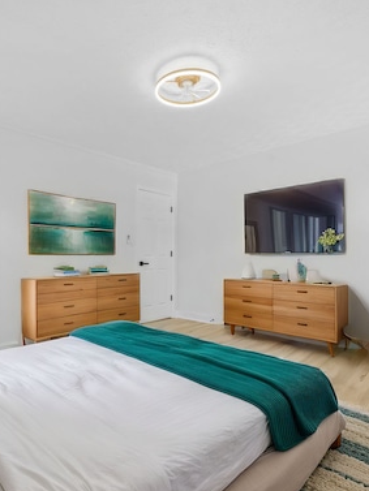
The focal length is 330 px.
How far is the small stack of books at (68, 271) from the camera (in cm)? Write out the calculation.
Endpoints: (54, 271), (80, 271)
Actual size ≈ 32.2 cm
Apparent size = 80 - 54 = 26 px
Distance = focal length · actual size / apparent size = 330 · 32.2 / 26 = 408.7 cm
